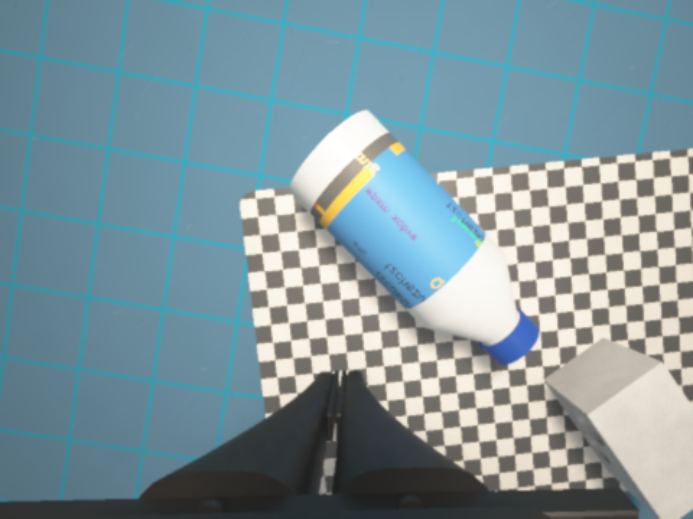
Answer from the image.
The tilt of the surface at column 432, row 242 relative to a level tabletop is 5°.
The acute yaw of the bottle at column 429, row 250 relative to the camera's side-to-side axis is 45°.
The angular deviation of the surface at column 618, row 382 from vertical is 1°.
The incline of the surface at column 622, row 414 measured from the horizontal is 0°.
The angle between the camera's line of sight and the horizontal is 85°.
